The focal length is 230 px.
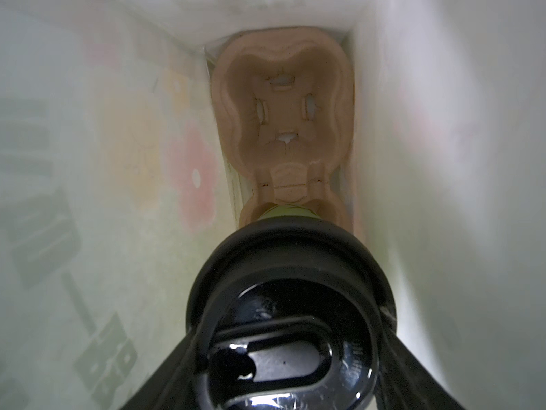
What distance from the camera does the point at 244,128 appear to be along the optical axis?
19.2 cm

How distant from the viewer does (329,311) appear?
7.7cm

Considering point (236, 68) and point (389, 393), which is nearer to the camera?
point (389, 393)

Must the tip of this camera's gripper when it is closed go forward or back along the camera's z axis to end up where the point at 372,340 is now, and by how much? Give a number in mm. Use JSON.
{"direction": "back", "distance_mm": 21}

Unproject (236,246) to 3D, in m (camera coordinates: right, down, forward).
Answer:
(-0.013, 0.014, 0.088)

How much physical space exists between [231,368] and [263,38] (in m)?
0.176

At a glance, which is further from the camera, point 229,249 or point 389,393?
point 229,249

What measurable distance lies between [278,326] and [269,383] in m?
0.019

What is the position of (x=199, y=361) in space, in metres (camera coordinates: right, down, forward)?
(-0.024, 0.048, 0.078)

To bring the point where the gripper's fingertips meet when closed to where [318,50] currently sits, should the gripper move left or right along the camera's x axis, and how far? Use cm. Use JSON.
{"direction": "right", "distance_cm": 2.7}

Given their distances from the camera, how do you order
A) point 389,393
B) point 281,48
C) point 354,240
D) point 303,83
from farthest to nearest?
point 303,83 → point 281,48 → point 354,240 → point 389,393

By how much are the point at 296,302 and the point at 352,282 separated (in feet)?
0.065

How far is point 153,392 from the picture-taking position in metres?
0.064

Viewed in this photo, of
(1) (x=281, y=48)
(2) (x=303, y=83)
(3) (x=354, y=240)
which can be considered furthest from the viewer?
(2) (x=303, y=83)

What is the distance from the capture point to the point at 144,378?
101mm

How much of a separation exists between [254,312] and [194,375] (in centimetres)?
2.6

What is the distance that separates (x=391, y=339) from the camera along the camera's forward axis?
72mm

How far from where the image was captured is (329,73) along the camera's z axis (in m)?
0.171

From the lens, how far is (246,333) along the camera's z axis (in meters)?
0.078

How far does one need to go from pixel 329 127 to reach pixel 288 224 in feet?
0.414

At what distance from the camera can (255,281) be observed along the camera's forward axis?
0.076 m

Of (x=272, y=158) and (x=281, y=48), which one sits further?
(x=272, y=158)

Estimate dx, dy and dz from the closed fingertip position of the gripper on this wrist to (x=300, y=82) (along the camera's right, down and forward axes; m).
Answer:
(0.018, -0.145, 0.095)

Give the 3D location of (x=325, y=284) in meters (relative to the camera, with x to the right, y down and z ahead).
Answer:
(0.017, 0.024, 0.074)

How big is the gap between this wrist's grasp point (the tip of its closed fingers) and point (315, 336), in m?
0.022

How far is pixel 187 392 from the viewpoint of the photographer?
7.8 cm
